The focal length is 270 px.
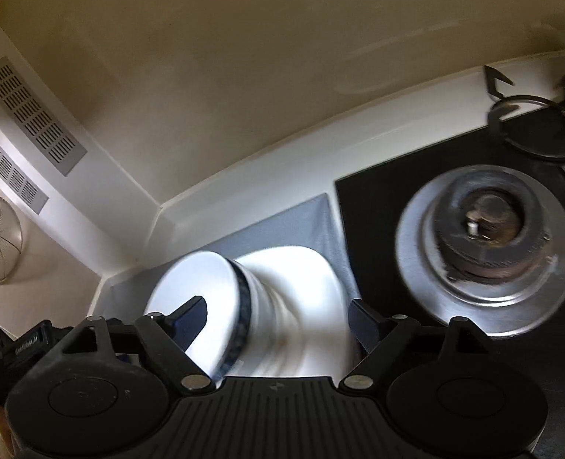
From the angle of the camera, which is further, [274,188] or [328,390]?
[274,188]

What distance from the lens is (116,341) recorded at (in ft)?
0.257

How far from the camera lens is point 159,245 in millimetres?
541

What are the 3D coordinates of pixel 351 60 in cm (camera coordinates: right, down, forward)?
(11.1, -27.3, 37.8)

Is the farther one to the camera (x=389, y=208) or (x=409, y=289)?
(x=389, y=208)

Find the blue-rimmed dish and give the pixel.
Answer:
[195,285]

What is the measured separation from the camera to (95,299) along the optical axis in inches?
20.42

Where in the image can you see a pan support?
(520, 111)

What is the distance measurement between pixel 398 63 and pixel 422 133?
5.23 inches

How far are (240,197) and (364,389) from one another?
0.443 m

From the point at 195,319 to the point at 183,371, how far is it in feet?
0.202

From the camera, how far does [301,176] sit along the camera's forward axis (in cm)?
43.1

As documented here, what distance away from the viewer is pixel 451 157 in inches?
12.17

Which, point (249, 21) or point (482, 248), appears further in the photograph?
point (249, 21)

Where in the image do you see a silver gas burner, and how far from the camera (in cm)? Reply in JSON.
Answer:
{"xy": [483, 241], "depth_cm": 20.9}

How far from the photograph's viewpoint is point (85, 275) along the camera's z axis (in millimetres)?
523

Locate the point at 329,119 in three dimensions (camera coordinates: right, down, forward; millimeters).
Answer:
(82, -195, 458)

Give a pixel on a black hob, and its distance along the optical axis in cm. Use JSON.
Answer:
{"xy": [373, 210], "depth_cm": 33.0}

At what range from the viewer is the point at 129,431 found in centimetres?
3.6

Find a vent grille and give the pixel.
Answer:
(36, 114)

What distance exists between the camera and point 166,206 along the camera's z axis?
59.2 cm
